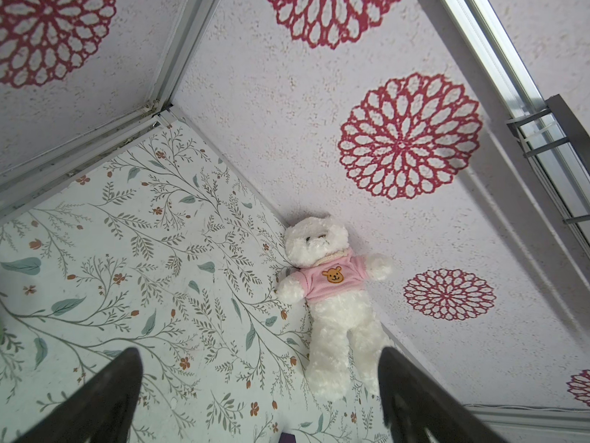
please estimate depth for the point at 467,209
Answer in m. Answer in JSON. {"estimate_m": 0.485}
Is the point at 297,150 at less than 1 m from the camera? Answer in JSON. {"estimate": true}
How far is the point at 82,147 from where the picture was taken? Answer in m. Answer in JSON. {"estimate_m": 0.350}
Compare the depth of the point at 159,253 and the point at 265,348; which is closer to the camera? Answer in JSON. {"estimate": "point at 159,253"}
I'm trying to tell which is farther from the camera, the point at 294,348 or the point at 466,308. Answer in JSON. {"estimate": "point at 466,308"}
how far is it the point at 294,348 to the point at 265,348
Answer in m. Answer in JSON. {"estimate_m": 0.065}
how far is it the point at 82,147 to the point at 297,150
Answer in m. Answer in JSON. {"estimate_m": 0.370}
